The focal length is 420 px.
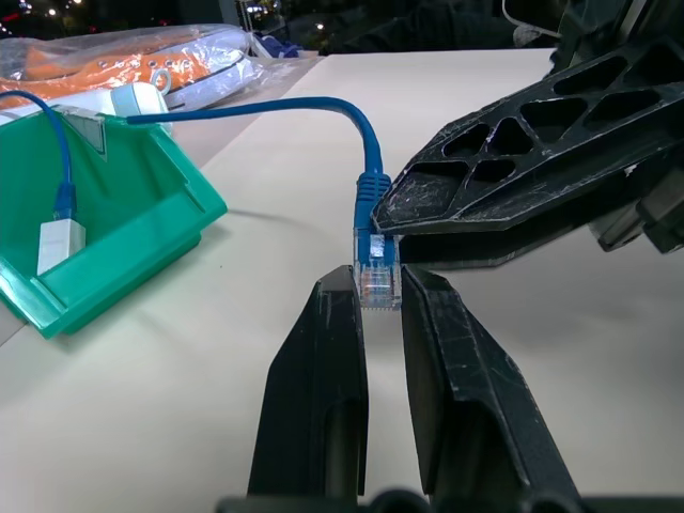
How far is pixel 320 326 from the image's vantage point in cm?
7.2

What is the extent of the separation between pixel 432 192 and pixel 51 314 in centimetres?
18.9

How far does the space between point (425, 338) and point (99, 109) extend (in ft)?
1.117

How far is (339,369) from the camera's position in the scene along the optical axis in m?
0.064

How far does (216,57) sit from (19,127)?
0.237m

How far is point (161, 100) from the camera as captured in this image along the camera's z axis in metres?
0.349

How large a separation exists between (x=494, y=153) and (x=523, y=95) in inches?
0.67

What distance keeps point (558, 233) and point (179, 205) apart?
20.5 cm

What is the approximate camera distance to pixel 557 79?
10.2 cm

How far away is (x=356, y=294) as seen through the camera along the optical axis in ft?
0.266

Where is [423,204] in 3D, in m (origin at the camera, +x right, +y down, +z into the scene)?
(0.019, -0.012, 0.096)

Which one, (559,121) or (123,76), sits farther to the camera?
(123,76)

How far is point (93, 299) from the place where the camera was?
20.8cm

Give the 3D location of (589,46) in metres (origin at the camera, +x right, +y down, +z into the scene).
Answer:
(0.071, -0.060, 0.119)

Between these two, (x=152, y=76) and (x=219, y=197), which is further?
(x=152, y=76)

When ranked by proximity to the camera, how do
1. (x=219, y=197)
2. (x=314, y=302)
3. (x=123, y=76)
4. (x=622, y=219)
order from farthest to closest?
(x=123, y=76), (x=219, y=197), (x=622, y=219), (x=314, y=302)

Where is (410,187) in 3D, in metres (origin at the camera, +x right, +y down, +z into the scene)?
(0.017, -0.017, 0.100)

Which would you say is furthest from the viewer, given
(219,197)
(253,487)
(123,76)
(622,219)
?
(123,76)

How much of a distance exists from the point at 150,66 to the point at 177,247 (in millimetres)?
276

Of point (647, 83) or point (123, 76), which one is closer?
point (647, 83)

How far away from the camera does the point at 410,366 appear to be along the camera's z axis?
78mm

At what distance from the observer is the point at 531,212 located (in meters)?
0.090

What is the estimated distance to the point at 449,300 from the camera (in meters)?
0.077
